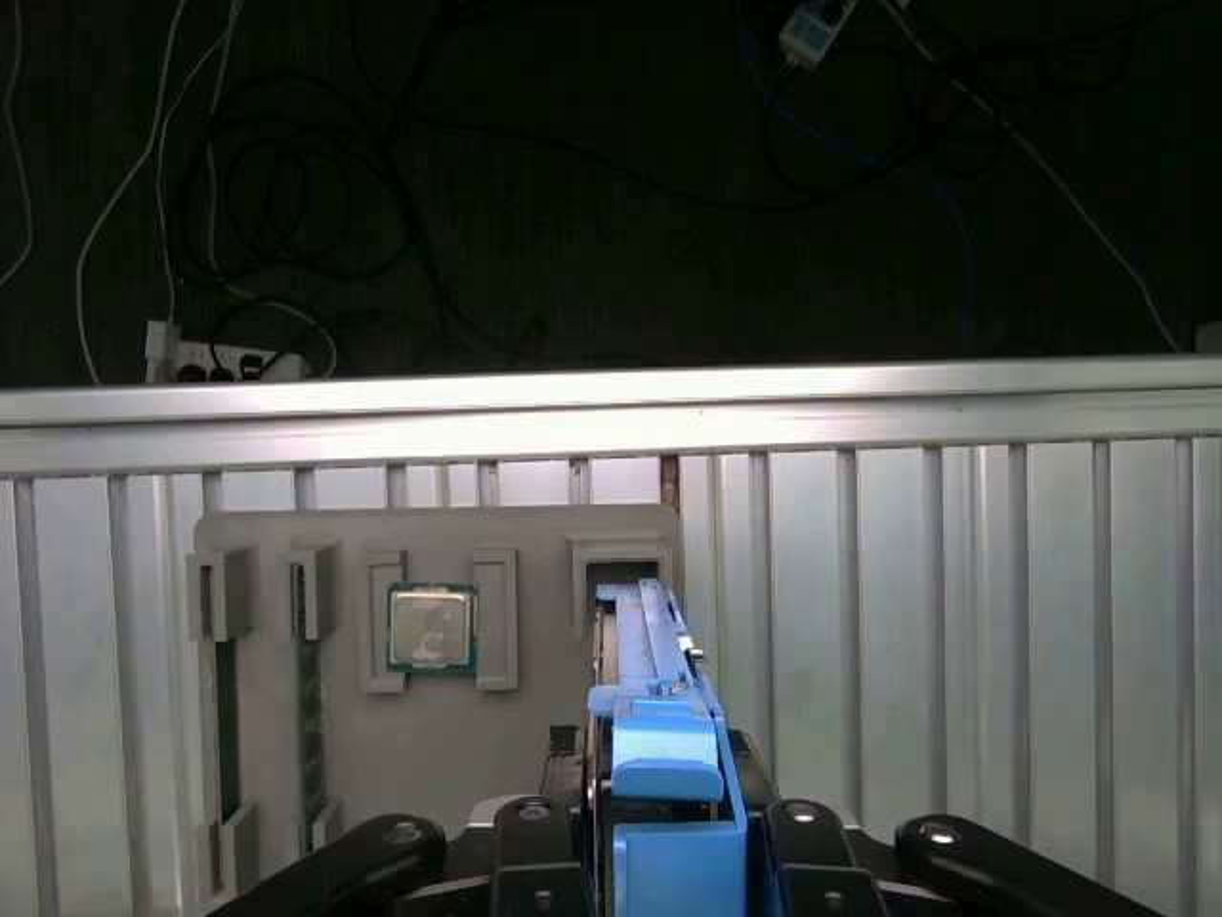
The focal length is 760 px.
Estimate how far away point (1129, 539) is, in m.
0.347
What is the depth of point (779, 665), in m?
0.341
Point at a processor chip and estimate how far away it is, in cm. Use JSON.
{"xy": [430, 616], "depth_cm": 31.1}
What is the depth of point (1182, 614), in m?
0.349
